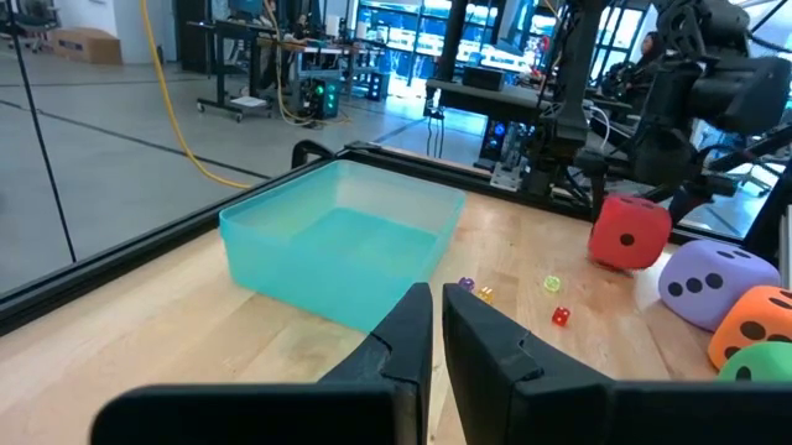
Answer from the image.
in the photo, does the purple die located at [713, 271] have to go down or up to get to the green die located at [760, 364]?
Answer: down
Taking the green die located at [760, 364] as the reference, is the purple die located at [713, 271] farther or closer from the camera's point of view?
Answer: farther
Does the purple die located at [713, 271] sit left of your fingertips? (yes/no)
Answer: No
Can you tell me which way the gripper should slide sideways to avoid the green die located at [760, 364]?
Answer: left
